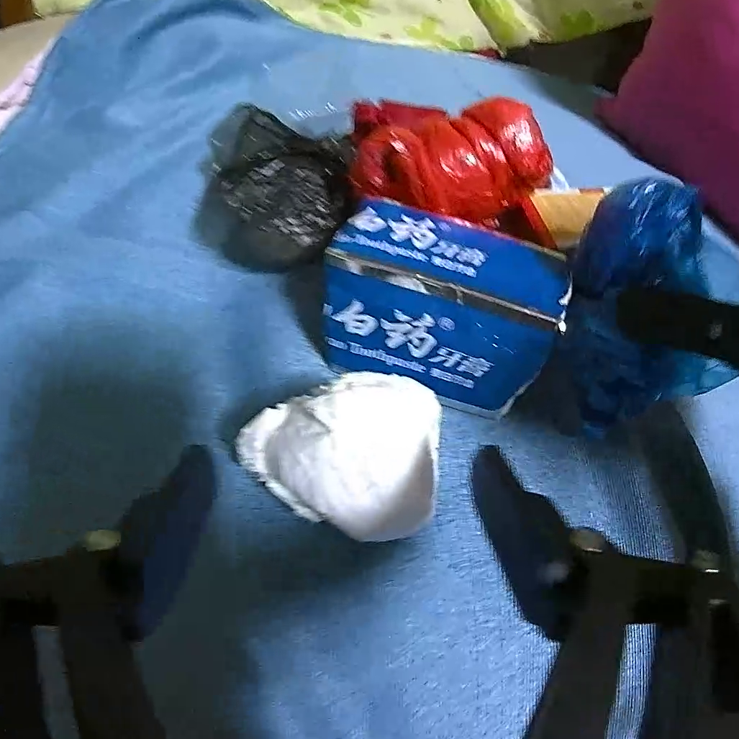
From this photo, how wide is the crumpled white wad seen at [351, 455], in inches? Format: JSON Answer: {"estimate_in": 2.6}
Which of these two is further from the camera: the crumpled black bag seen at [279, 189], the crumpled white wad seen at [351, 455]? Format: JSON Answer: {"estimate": "crumpled black bag"}
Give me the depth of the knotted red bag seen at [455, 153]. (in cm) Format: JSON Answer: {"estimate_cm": 17.0}
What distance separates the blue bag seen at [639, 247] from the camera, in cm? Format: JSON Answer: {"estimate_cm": 11.4}
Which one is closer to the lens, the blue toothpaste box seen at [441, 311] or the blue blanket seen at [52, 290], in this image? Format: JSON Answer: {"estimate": "blue toothpaste box"}
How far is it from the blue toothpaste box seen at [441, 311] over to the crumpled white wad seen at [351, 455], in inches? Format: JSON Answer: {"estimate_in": 2.4}
